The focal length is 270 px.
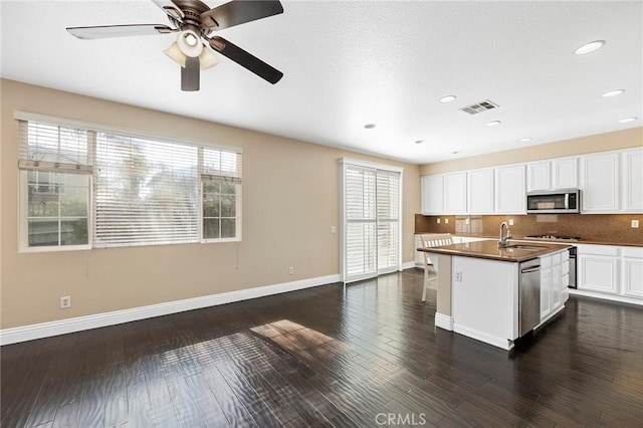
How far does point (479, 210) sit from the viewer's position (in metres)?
6.11

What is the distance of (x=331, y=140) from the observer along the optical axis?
198 inches

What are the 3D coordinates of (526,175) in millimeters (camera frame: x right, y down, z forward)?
(4045, -761, 5398)

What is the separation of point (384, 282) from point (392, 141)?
2.75 metres

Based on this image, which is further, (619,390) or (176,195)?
(176,195)

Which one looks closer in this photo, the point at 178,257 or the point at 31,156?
the point at 31,156

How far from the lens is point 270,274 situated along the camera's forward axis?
469cm

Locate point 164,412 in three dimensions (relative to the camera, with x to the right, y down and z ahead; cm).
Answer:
(-109, 138, 190)

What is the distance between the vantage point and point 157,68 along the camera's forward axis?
8.64 feet

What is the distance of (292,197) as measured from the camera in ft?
16.3

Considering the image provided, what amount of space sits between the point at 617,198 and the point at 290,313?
5494 mm

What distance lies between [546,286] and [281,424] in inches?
133

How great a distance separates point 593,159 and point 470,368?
4.59 m

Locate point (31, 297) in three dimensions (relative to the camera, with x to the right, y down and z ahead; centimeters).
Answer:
(-310, 90, 294)

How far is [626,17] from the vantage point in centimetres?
194

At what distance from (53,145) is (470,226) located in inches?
300

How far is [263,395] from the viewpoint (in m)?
2.08

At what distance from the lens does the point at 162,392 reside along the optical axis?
2.12 meters

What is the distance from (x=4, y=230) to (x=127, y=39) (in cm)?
239

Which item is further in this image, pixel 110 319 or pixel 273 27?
pixel 110 319

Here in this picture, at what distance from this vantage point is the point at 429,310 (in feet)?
12.6

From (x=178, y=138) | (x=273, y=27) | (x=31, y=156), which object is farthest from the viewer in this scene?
(x=178, y=138)

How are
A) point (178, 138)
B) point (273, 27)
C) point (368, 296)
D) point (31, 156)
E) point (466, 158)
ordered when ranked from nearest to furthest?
1. point (273, 27)
2. point (31, 156)
3. point (178, 138)
4. point (368, 296)
5. point (466, 158)
